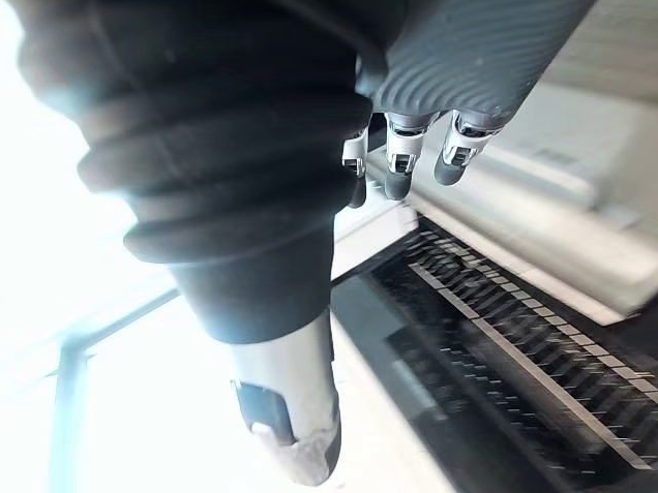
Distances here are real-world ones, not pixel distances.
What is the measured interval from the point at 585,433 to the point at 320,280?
551 mm

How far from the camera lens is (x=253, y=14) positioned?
0.043 m

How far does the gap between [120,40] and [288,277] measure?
44 millimetres

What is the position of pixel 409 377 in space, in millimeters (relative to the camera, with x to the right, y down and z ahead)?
(133, 219, 514)

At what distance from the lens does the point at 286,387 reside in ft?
0.230

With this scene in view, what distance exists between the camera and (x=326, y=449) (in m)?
0.078

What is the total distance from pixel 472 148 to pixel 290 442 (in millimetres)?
151

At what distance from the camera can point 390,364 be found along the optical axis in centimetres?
53.4

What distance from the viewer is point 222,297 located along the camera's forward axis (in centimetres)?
6.1

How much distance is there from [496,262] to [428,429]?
1.078 feet

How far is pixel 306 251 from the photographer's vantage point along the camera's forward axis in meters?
0.063

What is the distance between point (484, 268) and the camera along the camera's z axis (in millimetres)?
600

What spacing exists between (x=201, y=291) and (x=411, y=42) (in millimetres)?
70

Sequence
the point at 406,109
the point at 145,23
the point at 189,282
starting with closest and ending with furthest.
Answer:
the point at 145,23 < the point at 189,282 < the point at 406,109

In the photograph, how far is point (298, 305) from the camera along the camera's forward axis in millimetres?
65

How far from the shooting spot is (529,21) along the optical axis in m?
0.069

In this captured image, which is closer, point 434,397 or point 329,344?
point 329,344

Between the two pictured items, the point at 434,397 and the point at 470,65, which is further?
the point at 434,397

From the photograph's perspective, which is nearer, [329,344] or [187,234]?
[187,234]

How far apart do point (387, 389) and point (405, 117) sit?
0.477 m

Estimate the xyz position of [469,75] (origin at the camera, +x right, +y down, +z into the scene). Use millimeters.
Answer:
(37, -45, 85)

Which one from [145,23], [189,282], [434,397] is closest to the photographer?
[145,23]

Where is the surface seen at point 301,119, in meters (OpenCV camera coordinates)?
(-0.005, -0.021, 0.052)
